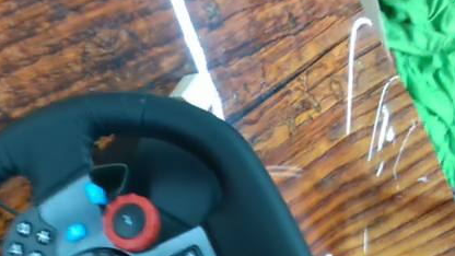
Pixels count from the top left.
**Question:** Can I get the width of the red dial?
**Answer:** 0.036 metres.

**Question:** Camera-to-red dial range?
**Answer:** 0.306 metres.

